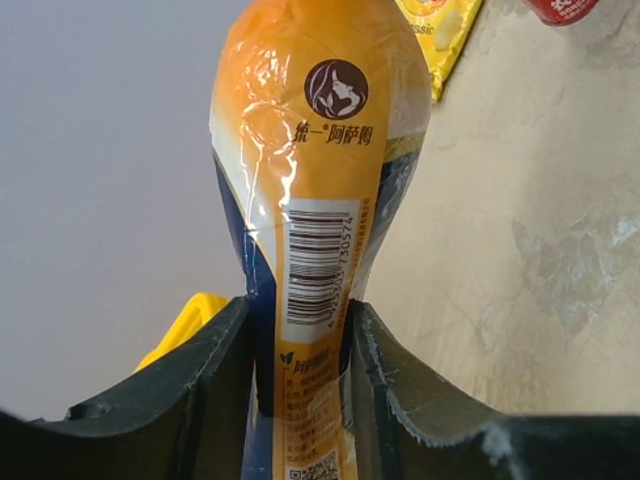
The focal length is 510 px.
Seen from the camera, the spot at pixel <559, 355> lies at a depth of 39.8 centimeters.
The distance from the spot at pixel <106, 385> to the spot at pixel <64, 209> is 22.1 centimeters.
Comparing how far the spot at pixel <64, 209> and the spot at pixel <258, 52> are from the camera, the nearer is the spot at pixel <258, 52>.
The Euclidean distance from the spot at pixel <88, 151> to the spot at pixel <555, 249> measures 51.8 centimeters.
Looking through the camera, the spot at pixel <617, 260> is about 38.0 centimeters away.
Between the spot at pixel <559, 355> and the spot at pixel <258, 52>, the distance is 37.5 centimeters.
